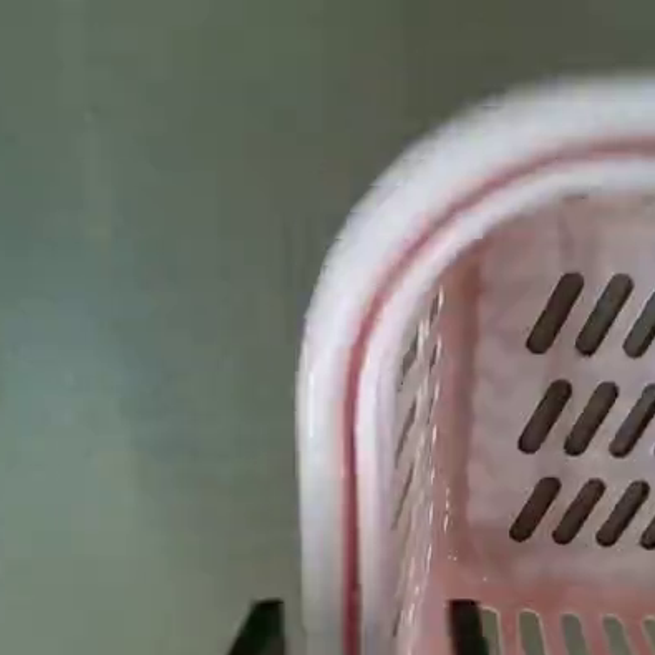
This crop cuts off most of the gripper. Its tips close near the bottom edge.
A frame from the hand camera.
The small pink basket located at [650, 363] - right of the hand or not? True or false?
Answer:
True.
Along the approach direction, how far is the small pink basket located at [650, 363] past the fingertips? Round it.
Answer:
Around 10 centimetres to go.
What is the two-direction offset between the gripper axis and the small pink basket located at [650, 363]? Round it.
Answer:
Go 10 centimetres right and 6 centimetres up.
